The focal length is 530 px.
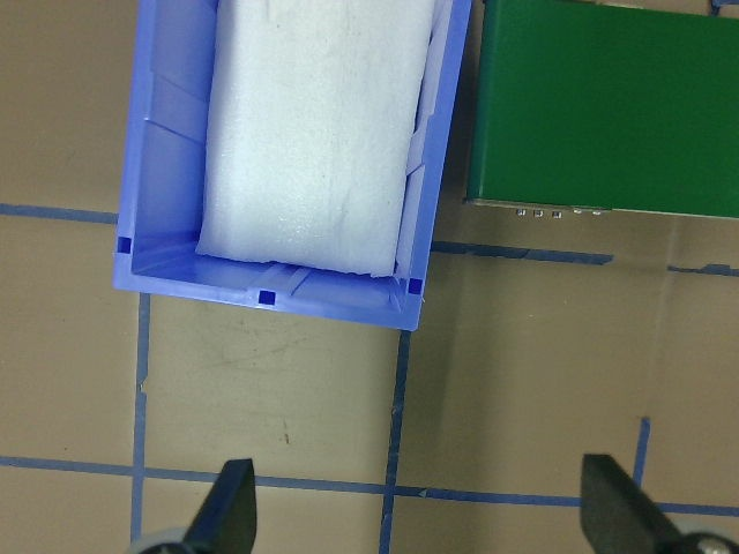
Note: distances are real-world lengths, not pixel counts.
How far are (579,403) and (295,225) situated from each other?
1.017 feet

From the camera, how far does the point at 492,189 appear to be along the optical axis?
40.7cm

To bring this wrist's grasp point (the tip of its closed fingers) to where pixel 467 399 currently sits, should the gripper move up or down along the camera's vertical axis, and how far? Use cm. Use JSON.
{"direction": "down", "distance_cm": 5.7}

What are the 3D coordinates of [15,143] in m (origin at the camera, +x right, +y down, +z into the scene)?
(-0.309, -0.114, 0.457)

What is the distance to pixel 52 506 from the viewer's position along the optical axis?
0.503 m

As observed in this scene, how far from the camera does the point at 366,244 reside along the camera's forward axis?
17.59 inches

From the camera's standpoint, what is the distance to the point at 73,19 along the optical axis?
44.5 cm

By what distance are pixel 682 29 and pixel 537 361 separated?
0.293 meters

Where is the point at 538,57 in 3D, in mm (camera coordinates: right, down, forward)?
(123, -164, 399)

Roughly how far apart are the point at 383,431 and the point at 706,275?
0.329 meters

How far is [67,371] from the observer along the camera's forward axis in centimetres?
48.5

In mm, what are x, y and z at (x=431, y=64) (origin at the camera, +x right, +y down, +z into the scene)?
(42, -157, 396)

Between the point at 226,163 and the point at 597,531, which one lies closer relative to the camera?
the point at 597,531

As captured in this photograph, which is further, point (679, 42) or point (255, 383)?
point (255, 383)

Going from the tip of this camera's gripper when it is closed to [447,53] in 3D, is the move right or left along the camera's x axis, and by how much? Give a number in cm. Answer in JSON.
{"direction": "right", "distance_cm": 3.4}

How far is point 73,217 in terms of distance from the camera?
46.7 centimetres

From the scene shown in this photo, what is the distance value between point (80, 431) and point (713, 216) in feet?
1.880

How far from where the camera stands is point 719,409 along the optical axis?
0.506m

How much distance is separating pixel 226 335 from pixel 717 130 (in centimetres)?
43.6

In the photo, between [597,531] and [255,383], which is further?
[255,383]

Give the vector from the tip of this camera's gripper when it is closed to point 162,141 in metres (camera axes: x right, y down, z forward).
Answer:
(-0.155, -0.150, 0.201)

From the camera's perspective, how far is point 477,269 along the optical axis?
1.581 ft

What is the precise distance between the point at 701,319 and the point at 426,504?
311 millimetres

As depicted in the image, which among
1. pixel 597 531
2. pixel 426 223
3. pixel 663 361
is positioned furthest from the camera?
pixel 663 361

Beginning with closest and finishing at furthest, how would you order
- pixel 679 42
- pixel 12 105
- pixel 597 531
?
pixel 597 531
pixel 679 42
pixel 12 105

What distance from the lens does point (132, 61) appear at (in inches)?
17.74

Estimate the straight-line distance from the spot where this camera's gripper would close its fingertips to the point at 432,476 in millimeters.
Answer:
374
